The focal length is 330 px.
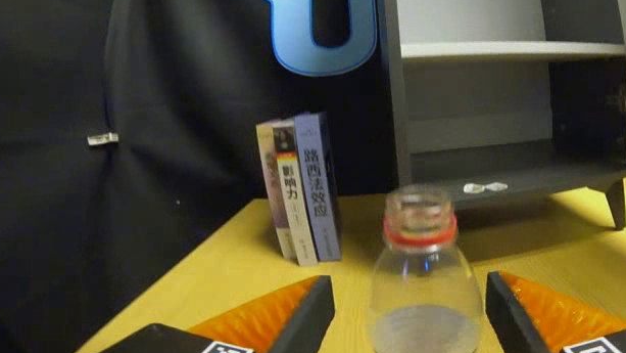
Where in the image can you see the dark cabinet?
(506, 28)

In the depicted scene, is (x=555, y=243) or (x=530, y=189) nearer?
(x=530, y=189)

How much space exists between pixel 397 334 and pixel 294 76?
786 mm

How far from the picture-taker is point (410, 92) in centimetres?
59.2

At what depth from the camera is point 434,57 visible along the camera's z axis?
34.1cm

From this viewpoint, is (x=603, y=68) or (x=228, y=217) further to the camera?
(x=228, y=217)

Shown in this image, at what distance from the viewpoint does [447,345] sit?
125mm

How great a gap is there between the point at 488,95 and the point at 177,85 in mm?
822

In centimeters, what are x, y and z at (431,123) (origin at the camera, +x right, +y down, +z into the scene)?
(23.3, -11.7, 60.5)

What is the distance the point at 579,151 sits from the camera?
0.44m

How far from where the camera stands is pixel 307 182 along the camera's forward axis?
486 millimetres

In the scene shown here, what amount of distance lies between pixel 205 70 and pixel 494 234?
0.83 metres

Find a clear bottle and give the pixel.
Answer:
(424, 309)

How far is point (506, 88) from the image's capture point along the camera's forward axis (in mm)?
554

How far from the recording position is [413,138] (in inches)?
24.50

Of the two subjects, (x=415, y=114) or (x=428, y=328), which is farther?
(x=415, y=114)

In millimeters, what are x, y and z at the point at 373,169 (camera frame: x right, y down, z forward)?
(161, -21, 867)

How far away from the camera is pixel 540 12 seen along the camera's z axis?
19.41 inches

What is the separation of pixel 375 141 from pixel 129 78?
0.77m
